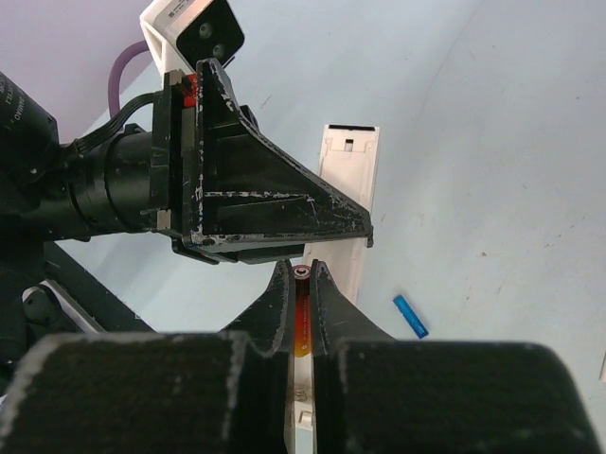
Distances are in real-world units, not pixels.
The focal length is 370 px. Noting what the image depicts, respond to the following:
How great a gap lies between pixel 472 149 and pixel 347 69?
20.5 centimetres

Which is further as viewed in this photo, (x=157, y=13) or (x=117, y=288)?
(x=117, y=288)

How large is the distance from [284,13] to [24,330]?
1.806 ft

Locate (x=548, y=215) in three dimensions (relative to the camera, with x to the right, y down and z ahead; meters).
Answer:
(0.235, -0.014, 0.357)

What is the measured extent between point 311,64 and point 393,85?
126mm

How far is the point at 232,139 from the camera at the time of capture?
192mm

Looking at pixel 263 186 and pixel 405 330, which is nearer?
pixel 263 186

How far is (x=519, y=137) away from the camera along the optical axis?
39.9 cm

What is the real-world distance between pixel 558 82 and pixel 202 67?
0.416 m

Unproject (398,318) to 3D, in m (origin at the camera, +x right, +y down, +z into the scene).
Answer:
(0.086, 0.084, 0.350)

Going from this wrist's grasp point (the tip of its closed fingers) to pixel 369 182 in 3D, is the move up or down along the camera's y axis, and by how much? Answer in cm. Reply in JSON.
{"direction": "up", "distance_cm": 4.1}

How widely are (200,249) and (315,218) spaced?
0.187ft

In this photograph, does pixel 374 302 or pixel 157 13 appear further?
pixel 374 302

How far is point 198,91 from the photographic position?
0.612ft

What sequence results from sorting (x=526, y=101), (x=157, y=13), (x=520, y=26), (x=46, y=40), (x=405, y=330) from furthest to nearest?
1. (x=46, y=40)
2. (x=520, y=26)
3. (x=526, y=101)
4. (x=405, y=330)
5. (x=157, y=13)

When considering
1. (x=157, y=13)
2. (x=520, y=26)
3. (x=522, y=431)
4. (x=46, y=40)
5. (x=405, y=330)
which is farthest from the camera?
(x=46, y=40)

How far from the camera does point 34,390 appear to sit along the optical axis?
0.104 ft

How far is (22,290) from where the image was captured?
22.5 cm

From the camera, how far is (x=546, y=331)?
1.036ft

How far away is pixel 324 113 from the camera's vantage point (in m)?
0.477

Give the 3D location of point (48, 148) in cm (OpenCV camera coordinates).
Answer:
(-13.4, -4.2, 19.0)

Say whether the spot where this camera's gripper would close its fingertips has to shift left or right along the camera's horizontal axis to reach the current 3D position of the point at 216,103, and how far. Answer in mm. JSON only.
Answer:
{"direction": "left", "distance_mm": 46}

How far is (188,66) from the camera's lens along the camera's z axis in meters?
0.226

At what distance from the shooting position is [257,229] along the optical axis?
0.180 metres

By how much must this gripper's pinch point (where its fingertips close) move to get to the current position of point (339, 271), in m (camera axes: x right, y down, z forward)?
(0.017, 0.004, 0.033)

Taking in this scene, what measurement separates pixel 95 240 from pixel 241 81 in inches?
11.80

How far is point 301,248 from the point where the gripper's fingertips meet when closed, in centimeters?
5.7
